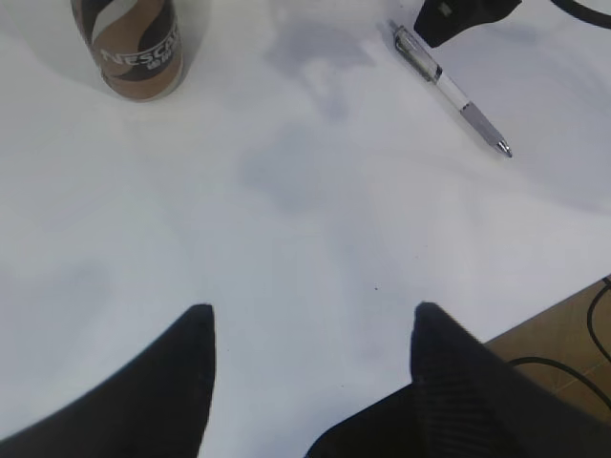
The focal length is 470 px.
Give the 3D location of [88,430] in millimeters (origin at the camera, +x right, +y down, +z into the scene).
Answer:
(-31, 31, 67)

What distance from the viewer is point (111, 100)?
0.336 m

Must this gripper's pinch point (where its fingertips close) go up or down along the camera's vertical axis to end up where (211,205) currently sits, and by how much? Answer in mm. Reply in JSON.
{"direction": "up", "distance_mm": 38}

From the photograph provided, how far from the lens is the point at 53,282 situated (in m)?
0.304

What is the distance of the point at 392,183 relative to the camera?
0.362 metres

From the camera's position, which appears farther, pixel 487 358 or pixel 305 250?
pixel 305 250

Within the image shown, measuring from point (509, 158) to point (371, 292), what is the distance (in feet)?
0.531

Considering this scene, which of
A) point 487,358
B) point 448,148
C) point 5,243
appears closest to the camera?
point 487,358

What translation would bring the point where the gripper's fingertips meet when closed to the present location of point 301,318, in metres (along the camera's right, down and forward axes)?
(-0.005, 0.041, 0.208)

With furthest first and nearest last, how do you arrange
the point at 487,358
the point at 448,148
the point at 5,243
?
the point at 448,148 → the point at 5,243 → the point at 487,358

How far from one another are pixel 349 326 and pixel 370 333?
0.016 meters

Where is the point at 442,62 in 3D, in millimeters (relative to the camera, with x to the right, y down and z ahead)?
(114, -126, 392)

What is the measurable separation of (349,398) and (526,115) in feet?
0.885

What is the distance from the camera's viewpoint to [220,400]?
308 millimetres

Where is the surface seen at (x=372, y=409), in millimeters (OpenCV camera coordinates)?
(46, 134, 324)

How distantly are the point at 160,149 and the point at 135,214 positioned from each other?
0.050 meters

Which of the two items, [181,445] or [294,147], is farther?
[294,147]

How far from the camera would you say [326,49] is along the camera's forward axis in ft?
1.232

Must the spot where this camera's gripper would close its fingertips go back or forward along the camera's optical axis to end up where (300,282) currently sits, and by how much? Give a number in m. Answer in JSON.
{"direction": "forward", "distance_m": 0.213}

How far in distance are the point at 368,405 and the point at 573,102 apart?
1.005 feet

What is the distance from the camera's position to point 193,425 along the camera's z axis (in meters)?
0.099

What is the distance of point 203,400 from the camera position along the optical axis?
4.21 inches

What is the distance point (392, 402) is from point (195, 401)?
25.9 centimetres

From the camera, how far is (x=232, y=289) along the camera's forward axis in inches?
12.74

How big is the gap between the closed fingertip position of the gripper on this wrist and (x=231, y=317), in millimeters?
210

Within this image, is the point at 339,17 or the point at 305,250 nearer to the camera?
the point at 305,250

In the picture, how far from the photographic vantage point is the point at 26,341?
0.967 ft
